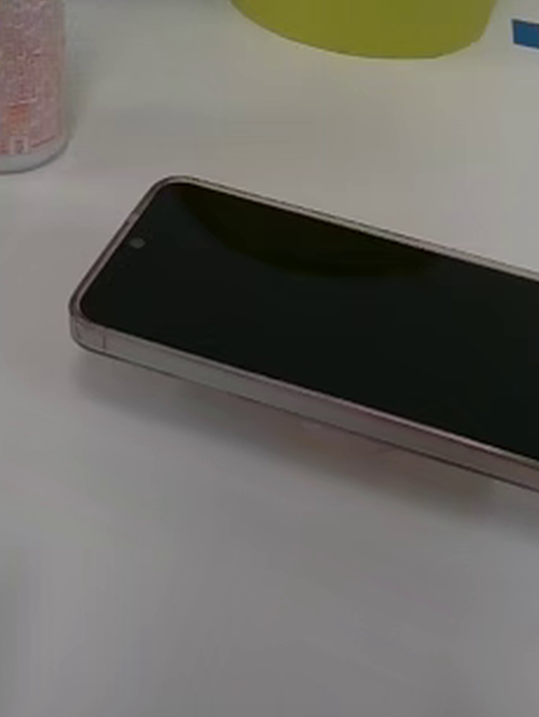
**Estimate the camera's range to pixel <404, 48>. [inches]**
Roughly 18.8 in.

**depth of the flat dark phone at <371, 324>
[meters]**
The flat dark phone at <371, 324> sits about 0.266 m away.

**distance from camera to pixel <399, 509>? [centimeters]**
Its depth is about 26.9 cm.

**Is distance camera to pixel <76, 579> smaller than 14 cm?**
no

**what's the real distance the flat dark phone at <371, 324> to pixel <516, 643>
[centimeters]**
Estimated: 9.1 cm.

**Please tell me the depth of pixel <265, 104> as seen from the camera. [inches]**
Depth: 16.8 in.

